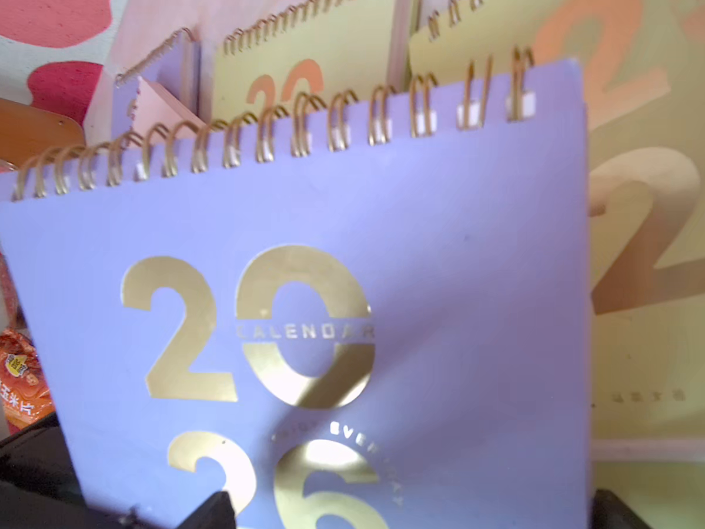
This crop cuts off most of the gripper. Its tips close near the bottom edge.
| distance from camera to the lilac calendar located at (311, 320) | 8.7 centimetres |
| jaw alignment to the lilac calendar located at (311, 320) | left 2.2 centimetres, up 4.4 centimetres |
